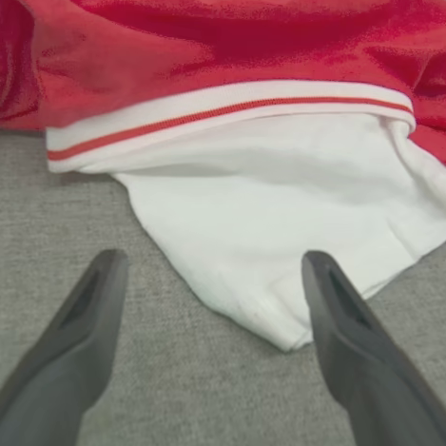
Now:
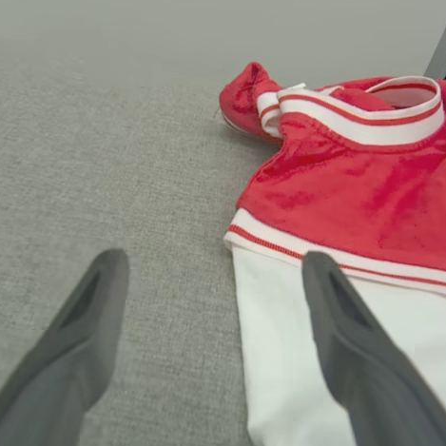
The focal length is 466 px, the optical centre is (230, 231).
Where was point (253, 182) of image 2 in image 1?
moved
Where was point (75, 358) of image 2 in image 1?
on the gripper
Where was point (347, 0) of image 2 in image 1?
out of view
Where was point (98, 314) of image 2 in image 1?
on the gripper
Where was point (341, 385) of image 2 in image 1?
on the gripper
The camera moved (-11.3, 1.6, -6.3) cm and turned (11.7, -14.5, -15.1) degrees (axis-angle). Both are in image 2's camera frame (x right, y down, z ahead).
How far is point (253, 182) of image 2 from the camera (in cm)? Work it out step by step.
Match in image 1: it moved, so can't triangulate
Estimated depth: about 20.4 cm
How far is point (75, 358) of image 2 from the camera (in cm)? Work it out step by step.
Match in image 1: it moves with the camera, so can't triangulate
Estimated depth: about 7.5 cm
